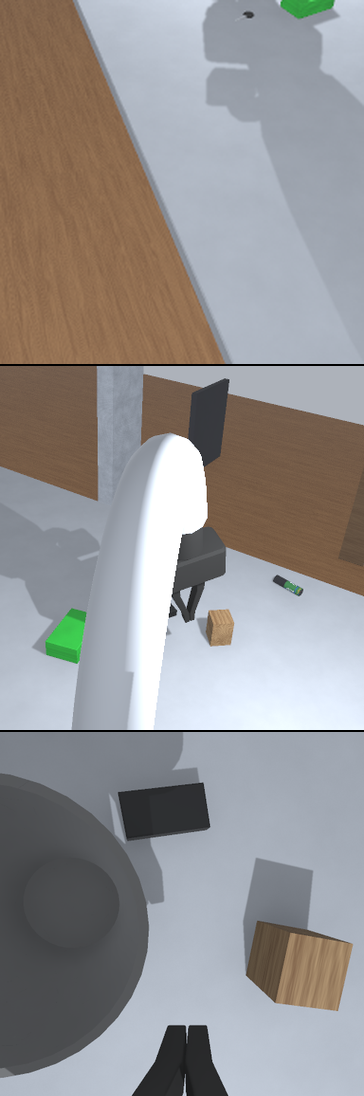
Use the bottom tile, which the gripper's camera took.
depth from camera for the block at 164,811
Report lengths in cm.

Estimated at 19.3 cm.

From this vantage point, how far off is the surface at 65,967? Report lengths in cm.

17.6 cm.

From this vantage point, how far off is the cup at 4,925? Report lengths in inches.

About 7.0 in from the camera.

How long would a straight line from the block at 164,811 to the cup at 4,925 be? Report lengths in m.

Around 0.105 m, point to point.

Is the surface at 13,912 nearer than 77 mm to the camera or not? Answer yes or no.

No.

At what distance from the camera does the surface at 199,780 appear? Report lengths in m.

That's 0.208 m.

